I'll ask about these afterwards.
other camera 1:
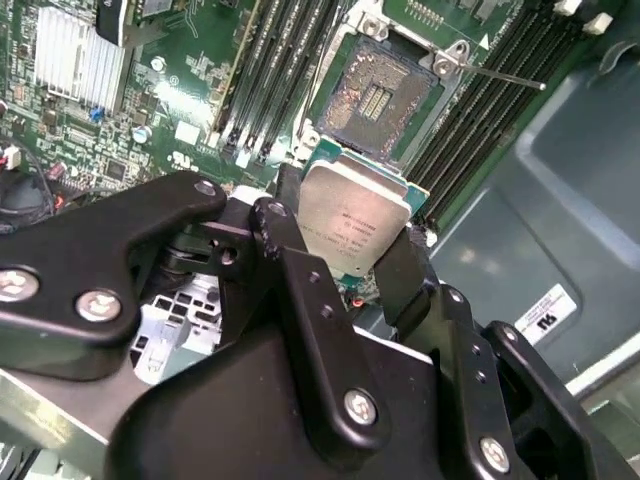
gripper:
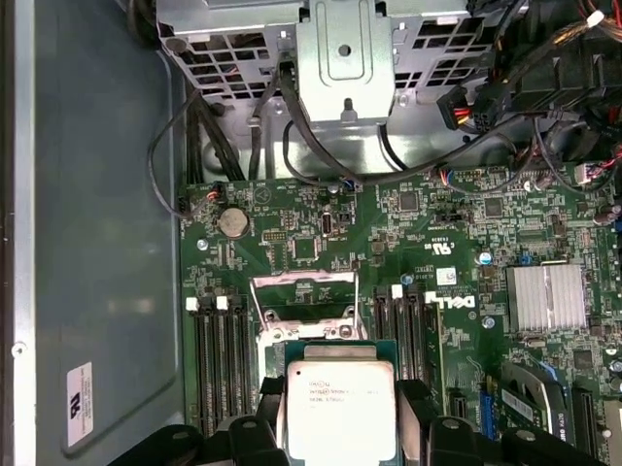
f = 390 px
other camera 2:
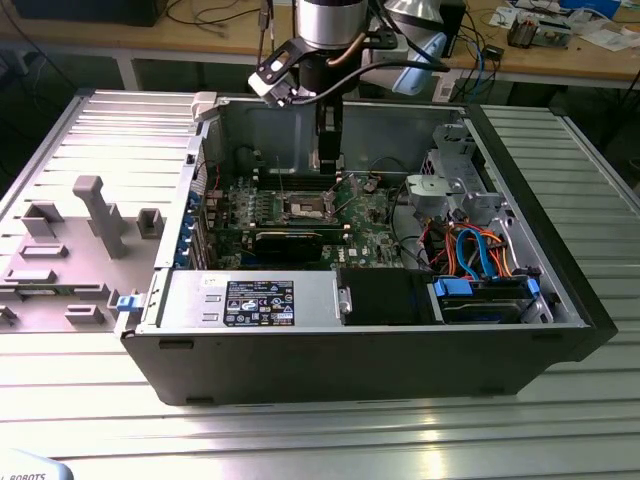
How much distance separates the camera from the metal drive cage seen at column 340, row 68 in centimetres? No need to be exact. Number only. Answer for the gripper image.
19
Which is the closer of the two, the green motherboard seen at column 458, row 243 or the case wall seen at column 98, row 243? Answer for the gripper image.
case wall
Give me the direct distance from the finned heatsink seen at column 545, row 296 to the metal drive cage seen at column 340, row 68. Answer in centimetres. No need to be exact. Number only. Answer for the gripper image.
19
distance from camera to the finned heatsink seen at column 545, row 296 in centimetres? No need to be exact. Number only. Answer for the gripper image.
25
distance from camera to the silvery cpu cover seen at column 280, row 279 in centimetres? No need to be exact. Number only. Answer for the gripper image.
22
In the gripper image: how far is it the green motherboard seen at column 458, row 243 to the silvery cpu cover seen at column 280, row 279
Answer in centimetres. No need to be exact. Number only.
13
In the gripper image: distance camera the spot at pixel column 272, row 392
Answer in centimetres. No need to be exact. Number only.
14
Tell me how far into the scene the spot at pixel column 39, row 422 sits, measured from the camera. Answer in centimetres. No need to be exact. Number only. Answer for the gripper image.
12
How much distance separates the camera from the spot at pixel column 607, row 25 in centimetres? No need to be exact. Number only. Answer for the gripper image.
17
